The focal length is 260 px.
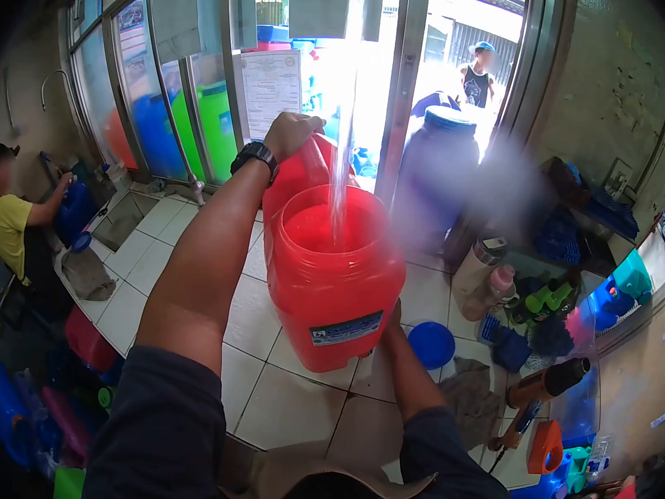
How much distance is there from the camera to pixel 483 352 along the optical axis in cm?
53.4

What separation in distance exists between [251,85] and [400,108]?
410 millimetres

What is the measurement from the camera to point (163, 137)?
0.819 m

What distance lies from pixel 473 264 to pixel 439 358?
0.806 feet

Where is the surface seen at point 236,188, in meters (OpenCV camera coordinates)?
(-0.106, -0.066, 0.259)

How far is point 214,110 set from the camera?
723 mm

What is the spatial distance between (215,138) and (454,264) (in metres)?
0.901

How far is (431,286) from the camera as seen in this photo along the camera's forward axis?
67.8 cm

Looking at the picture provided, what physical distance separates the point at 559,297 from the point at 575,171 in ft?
1.228

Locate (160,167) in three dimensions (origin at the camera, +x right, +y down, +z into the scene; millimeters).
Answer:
(-783, -367, 919)

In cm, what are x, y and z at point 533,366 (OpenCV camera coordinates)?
(55.7, 33.1, 49.1)

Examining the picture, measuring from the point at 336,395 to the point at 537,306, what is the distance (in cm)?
56.8

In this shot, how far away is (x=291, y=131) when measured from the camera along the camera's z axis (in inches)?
13.45

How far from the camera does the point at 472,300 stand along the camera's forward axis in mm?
618

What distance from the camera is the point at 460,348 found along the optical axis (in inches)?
21.67

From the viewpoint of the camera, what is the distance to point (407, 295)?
2.161ft

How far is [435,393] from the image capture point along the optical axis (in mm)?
375
